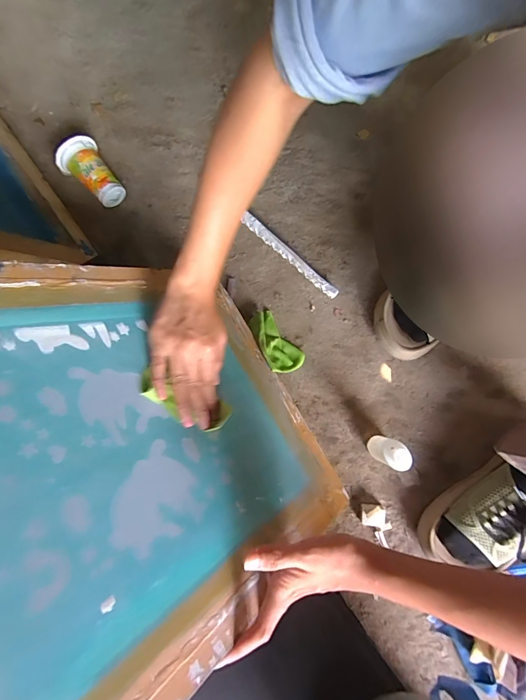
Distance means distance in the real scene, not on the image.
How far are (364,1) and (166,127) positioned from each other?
0.53 m

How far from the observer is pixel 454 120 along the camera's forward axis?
22.62 inches

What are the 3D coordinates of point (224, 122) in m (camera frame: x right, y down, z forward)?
(-0.032, -0.192, 0.311)

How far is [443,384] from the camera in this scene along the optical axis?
540 mm

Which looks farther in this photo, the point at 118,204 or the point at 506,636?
the point at 118,204

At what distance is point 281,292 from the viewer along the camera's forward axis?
1.901ft

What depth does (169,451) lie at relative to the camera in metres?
0.36

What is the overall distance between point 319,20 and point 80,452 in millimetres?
351

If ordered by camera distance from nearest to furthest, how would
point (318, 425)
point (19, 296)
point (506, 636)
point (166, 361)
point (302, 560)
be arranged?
point (506, 636) < point (302, 560) < point (19, 296) < point (166, 361) < point (318, 425)

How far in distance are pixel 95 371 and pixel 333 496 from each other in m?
0.31

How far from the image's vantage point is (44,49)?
2.310 feet

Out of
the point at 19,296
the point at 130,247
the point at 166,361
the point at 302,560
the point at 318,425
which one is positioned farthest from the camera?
the point at 130,247

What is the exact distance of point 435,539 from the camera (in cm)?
47.0

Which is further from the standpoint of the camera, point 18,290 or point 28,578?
point 18,290

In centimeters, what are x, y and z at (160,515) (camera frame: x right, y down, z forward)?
(-8.5, 13.8, 31.8)

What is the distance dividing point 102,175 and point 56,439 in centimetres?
45.6

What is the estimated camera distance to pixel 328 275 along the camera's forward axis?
0.58 meters

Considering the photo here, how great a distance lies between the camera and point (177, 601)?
0.945ft

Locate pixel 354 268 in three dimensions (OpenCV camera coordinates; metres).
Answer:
(0.144, -0.130, 0.582)

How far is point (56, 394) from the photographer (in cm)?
31.6

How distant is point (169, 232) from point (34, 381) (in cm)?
36.6

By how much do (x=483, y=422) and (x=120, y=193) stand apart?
648 millimetres

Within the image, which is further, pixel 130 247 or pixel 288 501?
pixel 130 247
